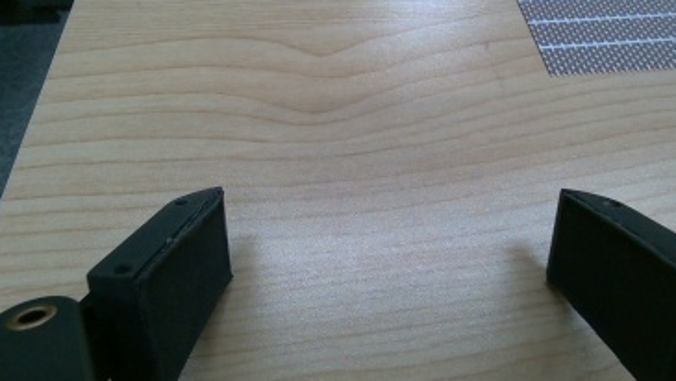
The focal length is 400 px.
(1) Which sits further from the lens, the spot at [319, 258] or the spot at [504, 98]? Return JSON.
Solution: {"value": "spot at [504, 98]"}
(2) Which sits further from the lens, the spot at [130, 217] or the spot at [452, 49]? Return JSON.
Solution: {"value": "spot at [452, 49]"}
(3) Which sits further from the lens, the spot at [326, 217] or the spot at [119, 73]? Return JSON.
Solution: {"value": "spot at [119, 73]"}
